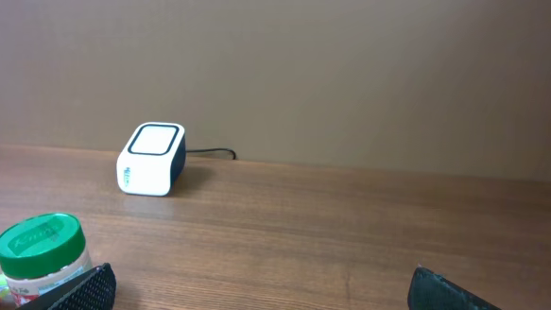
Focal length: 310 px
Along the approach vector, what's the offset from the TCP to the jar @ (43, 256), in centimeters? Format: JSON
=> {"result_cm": 12.5}
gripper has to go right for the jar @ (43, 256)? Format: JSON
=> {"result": false}
